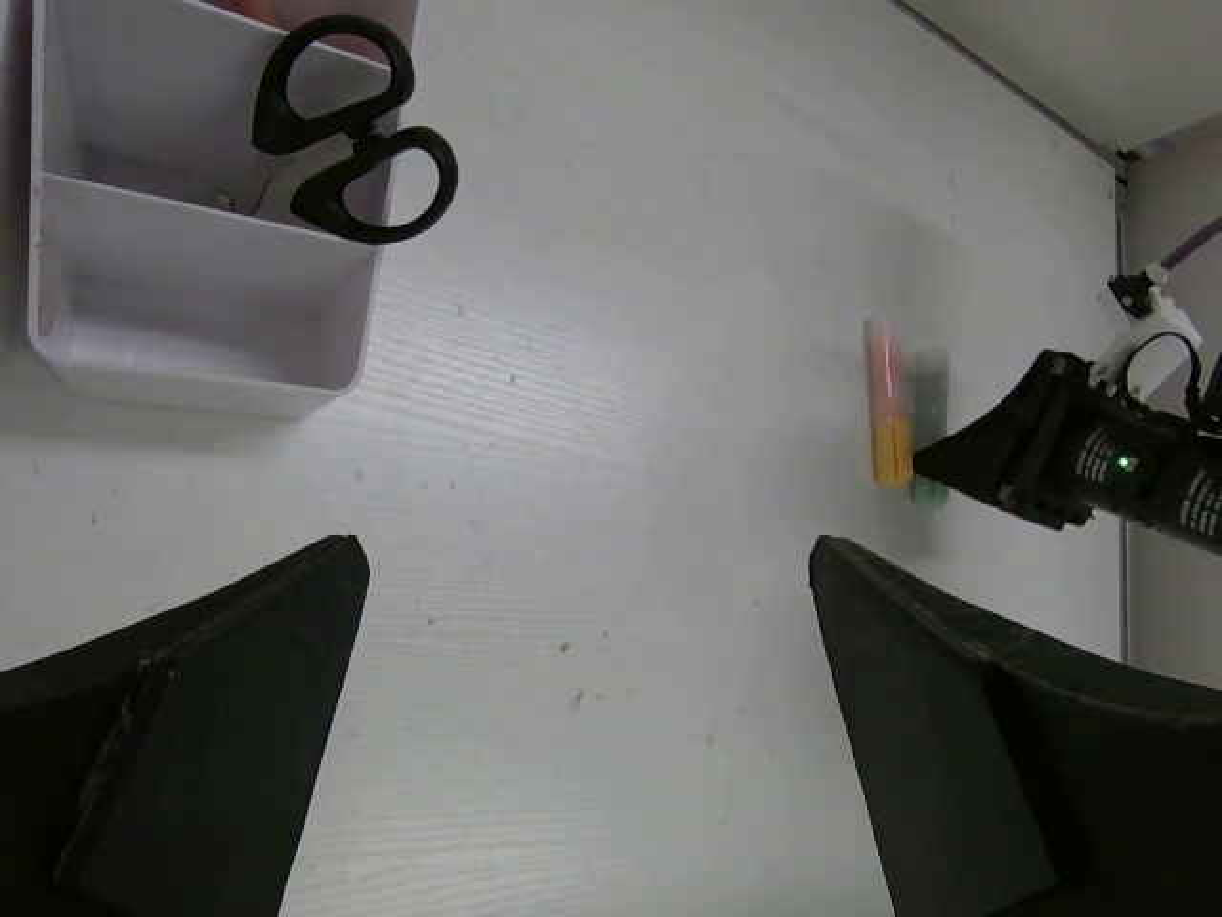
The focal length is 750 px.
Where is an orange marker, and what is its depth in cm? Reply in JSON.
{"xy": [884, 362], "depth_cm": 50.8}
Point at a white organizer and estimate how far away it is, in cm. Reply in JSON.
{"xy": [167, 300], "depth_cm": 28.9}
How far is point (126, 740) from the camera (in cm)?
7.8
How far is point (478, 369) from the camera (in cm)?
36.2
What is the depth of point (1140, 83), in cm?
65.3
